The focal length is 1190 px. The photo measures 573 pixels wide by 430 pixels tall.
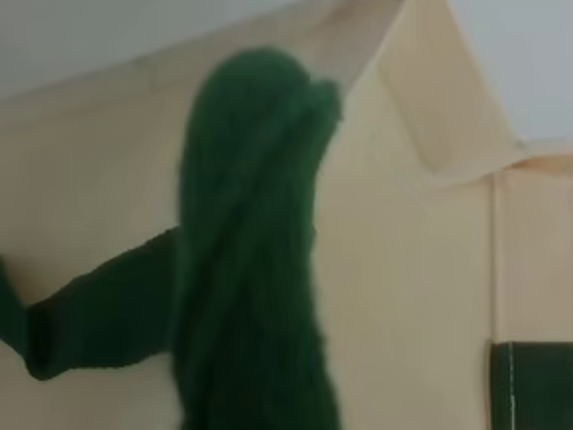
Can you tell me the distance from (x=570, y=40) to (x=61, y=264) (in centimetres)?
26.7

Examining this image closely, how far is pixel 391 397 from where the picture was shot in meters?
0.469

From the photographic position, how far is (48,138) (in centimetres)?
48.7

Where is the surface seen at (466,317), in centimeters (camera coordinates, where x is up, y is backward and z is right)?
(-4.2, -48.8, 7.4)

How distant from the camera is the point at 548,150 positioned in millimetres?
521

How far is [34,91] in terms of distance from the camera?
0.509 m

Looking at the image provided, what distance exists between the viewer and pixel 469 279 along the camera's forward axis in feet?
1.612

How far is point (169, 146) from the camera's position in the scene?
466mm

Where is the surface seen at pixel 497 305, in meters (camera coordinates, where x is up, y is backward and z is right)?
(-0.037, -0.495, 0.087)

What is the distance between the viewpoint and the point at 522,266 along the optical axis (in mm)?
502

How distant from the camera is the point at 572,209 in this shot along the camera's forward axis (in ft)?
1.697

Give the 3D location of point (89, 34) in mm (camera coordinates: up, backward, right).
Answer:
(80, -529, -87)

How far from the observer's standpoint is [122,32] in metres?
0.532
